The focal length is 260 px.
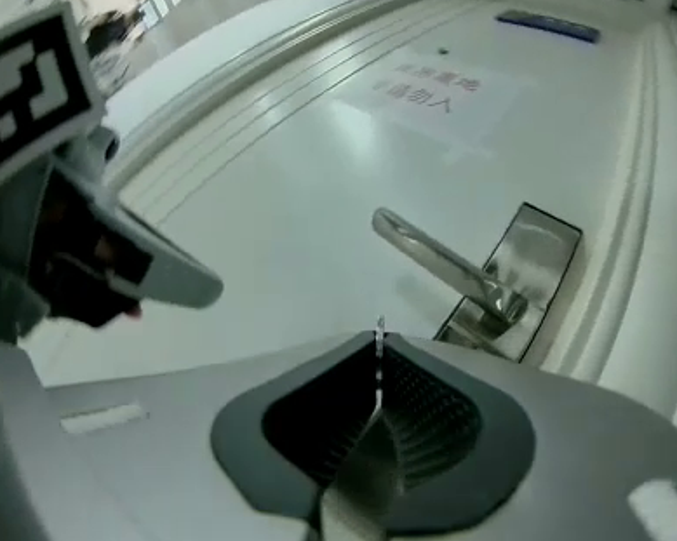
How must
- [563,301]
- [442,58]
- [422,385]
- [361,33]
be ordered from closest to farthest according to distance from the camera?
[422,385] → [563,301] → [442,58] → [361,33]

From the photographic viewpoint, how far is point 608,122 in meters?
0.208

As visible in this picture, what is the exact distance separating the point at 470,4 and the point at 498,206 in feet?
2.878

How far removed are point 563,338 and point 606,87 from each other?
445mm

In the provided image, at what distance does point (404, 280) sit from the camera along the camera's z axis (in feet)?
0.812

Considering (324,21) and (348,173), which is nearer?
(348,173)

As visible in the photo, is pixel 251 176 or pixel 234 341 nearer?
pixel 234 341

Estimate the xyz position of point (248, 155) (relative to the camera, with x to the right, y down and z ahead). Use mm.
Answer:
(-168, -196, 435)

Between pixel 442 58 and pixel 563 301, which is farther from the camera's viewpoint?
pixel 442 58

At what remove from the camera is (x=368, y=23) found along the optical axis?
0.604 metres

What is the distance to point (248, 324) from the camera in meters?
0.292

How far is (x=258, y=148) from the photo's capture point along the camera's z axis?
435 millimetres

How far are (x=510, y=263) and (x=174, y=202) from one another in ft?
1.770

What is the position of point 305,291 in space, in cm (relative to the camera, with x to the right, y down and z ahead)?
(-3.4, 2.2, 28.3)

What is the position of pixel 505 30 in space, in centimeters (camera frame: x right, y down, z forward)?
(38.9, -56.5, 37.5)

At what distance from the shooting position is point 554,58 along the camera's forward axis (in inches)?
11.34

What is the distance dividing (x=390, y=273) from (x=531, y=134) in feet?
0.862

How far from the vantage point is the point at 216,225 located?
382 mm

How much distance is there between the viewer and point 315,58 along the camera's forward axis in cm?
56.2

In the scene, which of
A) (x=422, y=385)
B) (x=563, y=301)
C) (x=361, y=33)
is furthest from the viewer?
(x=361, y=33)

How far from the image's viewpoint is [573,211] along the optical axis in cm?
20.0

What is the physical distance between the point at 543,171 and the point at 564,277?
13.5 centimetres

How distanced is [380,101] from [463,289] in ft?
1.205
